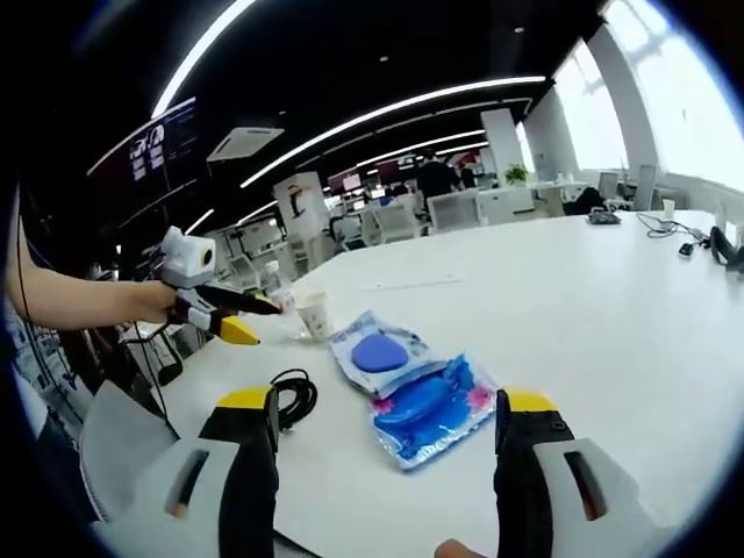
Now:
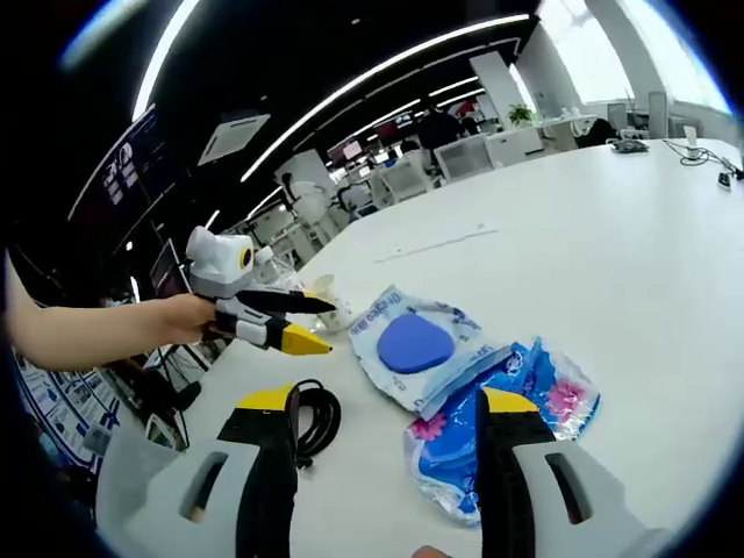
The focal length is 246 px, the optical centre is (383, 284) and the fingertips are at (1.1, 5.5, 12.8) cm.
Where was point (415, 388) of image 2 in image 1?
[376, 381]
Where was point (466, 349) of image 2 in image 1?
[416, 361]
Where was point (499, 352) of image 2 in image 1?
[437, 364]
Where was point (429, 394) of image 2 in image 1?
[385, 385]
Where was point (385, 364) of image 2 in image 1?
[356, 365]
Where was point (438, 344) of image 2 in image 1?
[397, 356]
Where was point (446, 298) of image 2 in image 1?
[410, 326]
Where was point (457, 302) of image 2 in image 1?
[417, 330]
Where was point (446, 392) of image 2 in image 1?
[397, 385]
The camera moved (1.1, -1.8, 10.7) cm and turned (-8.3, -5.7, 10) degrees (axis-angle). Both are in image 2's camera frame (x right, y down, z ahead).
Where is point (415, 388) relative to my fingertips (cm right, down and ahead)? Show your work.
Match in image 1: (376, 381)
Lens distortion: small
With the camera's turn undone = (376, 381) rotated by (8.3, 5.7, -10) degrees = (413, 340)
Disparity in y = 340 - 388 = -48 px
Pixels from centre = 340 - 284 = 56 px
Depth = (focal length × move down - pixels from centre × move ahead) / disparity = (246 × (-1.8) - 56 × 10.7) / (-48) = (-442.8 - 599.2) / (-48) = -1042 / (-48) = 21.7 cm
Right of the camera ≈ 3.0 cm
Down from the camera ≈ 9.9 cm
Offset = (right, down, depth) - fingertips = (3.0, 9.9, 21.7) - (1.1, 5.5, 12.8) = (1.9, 4.4, 8.9) cm
Would closing now pinch that exact spot? no
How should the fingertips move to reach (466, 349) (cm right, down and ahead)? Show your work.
Match in image 1: (416, 361)
Lens distortion: small
With the camera's turn undone = (416, 361) rotated by (8.3, 5.7, -10) degrees = (450, 316)
Disparity in y = 316 - 349 = -33 px
Pixels from centre = 316 - 284 = 32 px
Depth = (focal length × move down - pixels from centre × move ahead) / disparity = (246 × (-1.8) - 32 × 10.7) / (-33) = (-442.8 - 342.4) / (-33) = -785.2 / (-33) = 23.8 cm
Right of the camera ≈ 8.6 cm
Down from the camera ≈ 6.8 cm
Offset = (right, down, depth) - fingertips = (8.6, 6.8, 23.8) - (1.1, 5.5, 12.8) = (7.5, 1.3, 11.0) cm
Would closing now pinch that exact spot? no
